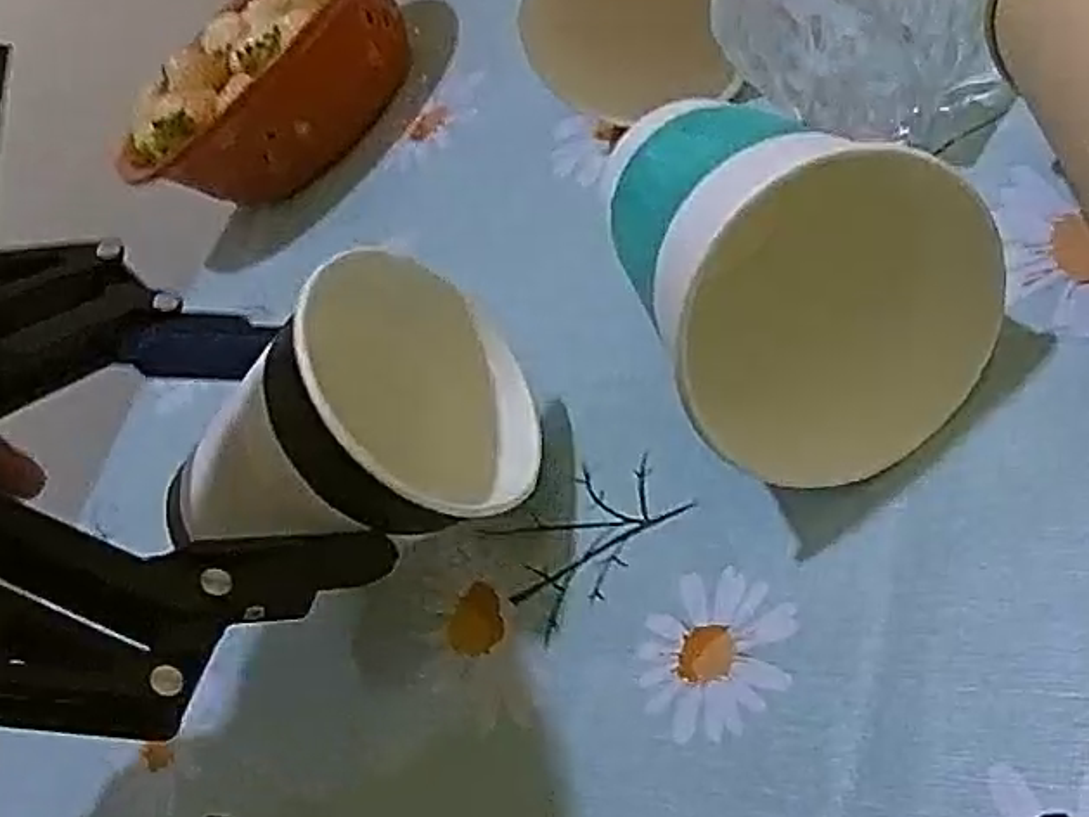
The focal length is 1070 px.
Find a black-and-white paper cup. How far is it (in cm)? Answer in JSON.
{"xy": [392, 411], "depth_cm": 24.3}
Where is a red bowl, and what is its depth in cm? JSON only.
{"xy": [324, 89], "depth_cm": 45.1}
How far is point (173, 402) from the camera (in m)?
0.470
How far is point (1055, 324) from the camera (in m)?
0.222
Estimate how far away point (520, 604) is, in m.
0.279
